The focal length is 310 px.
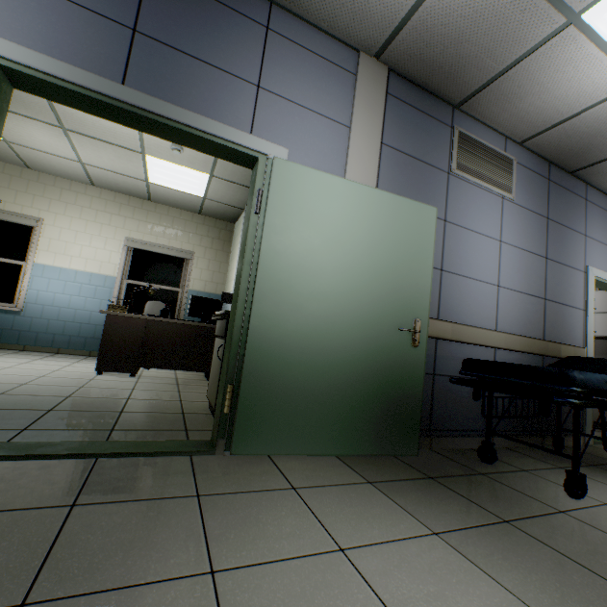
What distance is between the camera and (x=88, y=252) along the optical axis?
6001mm

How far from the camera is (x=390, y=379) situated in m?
2.34

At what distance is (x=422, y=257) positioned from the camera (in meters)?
2.53

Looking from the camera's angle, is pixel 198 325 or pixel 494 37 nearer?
pixel 494 37

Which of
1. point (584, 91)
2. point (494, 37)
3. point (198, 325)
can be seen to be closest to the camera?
point (494, 37)

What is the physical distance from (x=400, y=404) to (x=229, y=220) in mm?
5891

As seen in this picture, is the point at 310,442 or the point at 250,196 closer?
the point at 310,442

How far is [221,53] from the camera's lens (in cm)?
218

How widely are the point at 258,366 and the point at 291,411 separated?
0.39 meters

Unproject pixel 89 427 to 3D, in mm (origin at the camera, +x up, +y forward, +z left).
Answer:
(-883, 2181, 1516)

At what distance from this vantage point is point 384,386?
2.32m

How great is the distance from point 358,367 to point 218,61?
2.39m

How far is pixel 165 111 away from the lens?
1.97 m

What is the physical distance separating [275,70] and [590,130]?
325 cm

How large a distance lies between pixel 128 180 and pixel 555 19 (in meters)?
6.05

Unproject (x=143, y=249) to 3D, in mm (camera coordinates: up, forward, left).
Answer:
(1110, 6366, 3298)

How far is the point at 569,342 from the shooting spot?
3688mm

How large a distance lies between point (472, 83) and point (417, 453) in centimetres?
325

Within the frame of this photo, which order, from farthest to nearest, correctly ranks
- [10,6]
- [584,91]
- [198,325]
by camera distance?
[198,325] → [584,91] → [10,6]

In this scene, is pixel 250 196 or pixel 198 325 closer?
pixel 250 196

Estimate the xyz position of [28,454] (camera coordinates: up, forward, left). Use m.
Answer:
(-0.79, 1.61, 1.44)

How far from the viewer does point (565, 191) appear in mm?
3853

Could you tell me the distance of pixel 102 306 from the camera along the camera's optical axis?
238 inches
